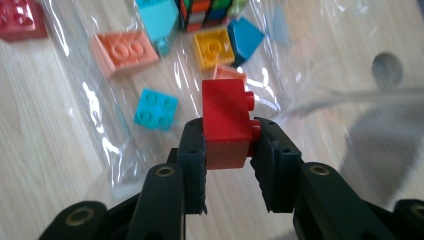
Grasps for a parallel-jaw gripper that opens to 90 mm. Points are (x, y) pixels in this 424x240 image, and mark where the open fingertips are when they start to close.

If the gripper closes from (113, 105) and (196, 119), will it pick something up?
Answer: Yes

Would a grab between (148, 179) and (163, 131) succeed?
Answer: No

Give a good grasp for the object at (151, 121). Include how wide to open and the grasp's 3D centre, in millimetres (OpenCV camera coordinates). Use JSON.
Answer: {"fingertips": [[127, 103], [184, 119]], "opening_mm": 54, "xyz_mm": [-52, -8, 204]}

